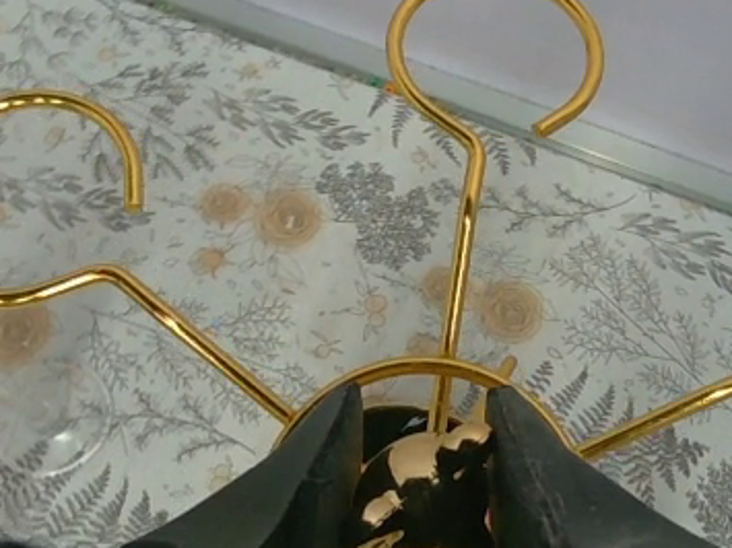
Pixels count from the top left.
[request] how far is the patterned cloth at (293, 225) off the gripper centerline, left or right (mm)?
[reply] Left 83 millimeters.
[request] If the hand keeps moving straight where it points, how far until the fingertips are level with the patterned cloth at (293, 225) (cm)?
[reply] 27.0 centimeters.
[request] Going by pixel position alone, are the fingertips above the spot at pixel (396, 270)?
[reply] No.
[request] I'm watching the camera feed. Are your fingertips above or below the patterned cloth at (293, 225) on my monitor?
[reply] Below.
